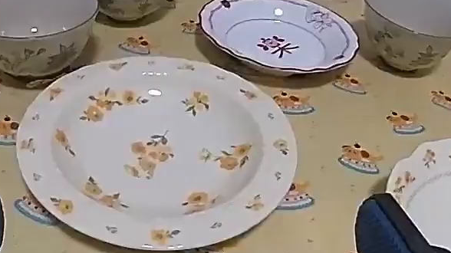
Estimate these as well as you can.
Input: Does the round flowered plate near column 144, row 154 fit in 10 centimetres of space side to side? Yes or no?
Output: No
Input: Which is the more faraway one, the large bowl near column 59, row 15 or the scalloped flowered plate near column 277, row 33?
Output: The scalloped flowered plate
Input: Can you measure the scalloped flowered plate near column 277, row 33 to the round flowered plate near column 144, row 154?
Output: 25 centimetres
